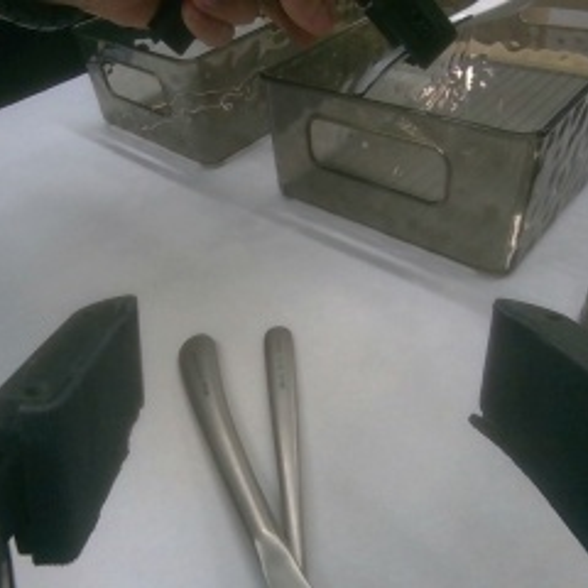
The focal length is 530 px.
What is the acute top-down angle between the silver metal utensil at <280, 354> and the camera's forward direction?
approximately 1°

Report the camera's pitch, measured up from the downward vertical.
approximately 47°

